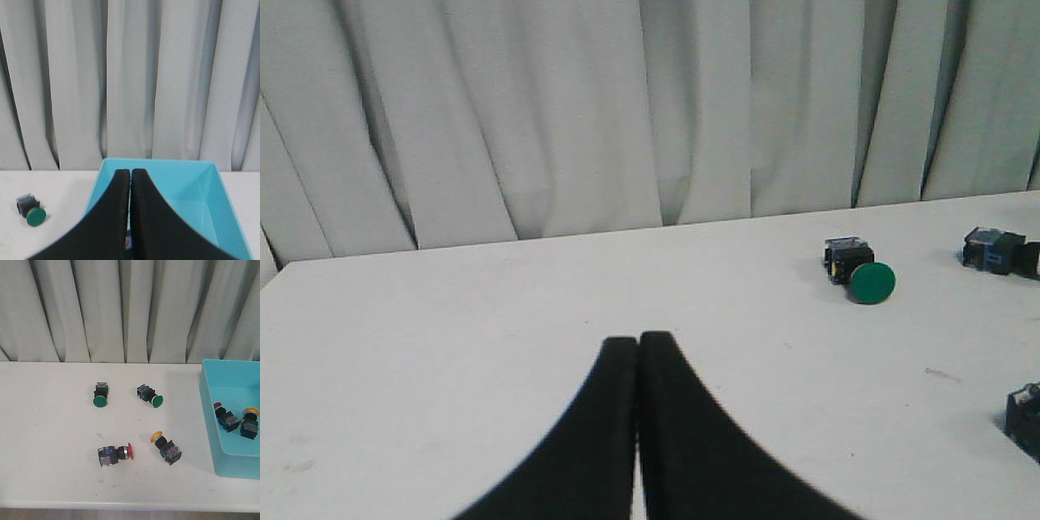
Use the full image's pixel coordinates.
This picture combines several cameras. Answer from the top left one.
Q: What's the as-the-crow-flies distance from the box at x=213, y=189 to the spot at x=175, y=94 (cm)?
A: 21.7 cm.
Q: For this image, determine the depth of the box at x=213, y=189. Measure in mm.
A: 544 mm.
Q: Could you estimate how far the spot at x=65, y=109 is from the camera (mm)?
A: 622 mm.
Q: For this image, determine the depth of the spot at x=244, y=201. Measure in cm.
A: 60.6 cm.
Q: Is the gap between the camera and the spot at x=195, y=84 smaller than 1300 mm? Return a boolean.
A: True
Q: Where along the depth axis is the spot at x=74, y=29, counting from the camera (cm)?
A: 53.8 cm.
